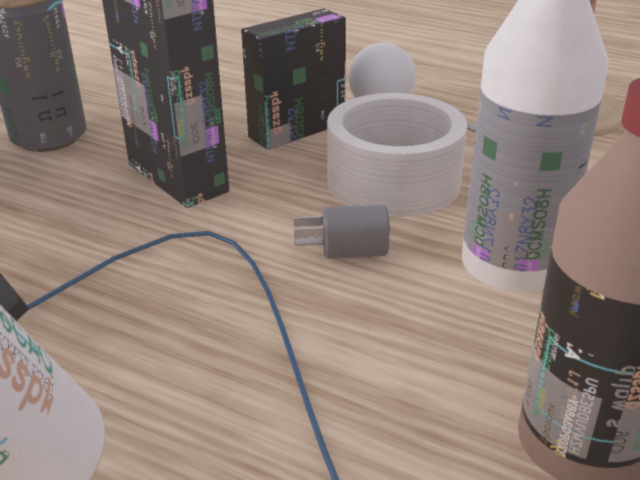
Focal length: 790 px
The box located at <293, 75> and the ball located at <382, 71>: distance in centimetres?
My estimate is 7.9 cm.
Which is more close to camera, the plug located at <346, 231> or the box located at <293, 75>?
Going with the plug.
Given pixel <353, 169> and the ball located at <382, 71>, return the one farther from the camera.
The ball located at <382, 71> lies farther out.
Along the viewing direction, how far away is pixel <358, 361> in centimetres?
The camera is 41.5 cm from pixel <358, 361>.
